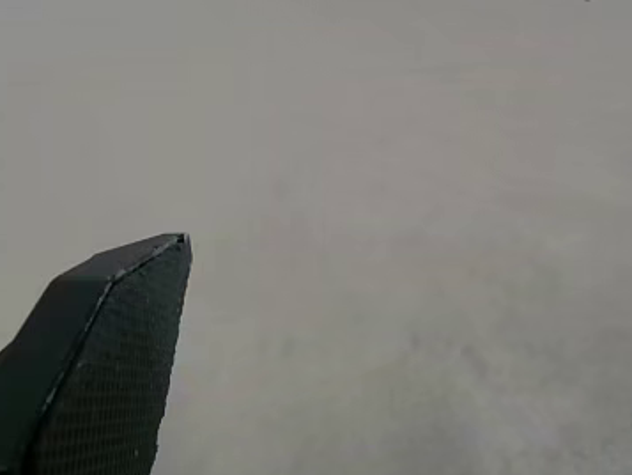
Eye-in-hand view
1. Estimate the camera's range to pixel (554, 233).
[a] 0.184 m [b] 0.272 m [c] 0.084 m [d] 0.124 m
[b] 0.272 m
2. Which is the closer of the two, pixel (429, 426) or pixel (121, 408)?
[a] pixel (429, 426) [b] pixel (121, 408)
[b] pixel (121, 408)
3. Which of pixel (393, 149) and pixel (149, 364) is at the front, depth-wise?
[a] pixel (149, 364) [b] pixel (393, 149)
[a] pixel (149, 364)
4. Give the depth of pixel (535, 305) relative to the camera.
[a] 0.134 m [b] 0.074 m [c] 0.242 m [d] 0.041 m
[c] 0.242 m
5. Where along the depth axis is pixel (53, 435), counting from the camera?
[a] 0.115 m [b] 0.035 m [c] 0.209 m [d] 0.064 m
[d] 0.064 m
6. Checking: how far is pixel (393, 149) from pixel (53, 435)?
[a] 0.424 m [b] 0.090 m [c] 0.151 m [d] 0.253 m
[d] 0.253 m
